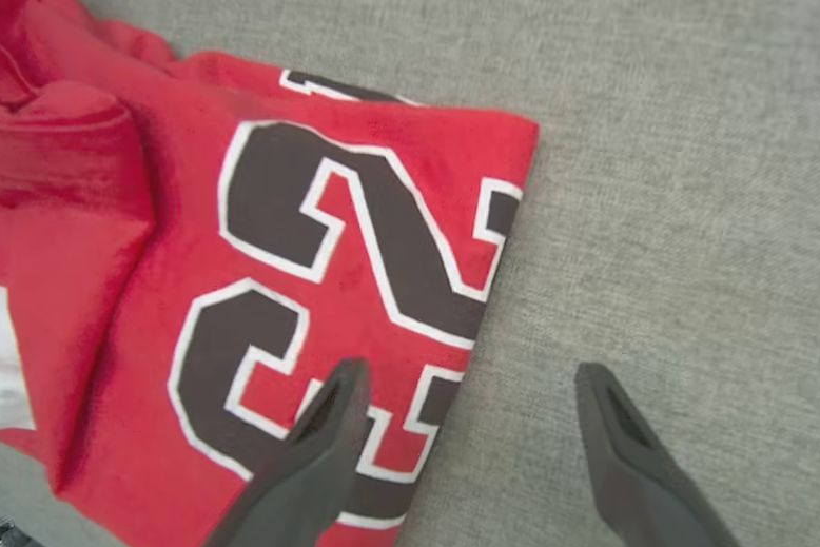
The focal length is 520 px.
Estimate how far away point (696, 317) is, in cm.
12.0
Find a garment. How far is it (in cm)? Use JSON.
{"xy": [235, 227], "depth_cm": 12.0}
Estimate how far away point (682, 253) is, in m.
0.121
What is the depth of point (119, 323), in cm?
13.7
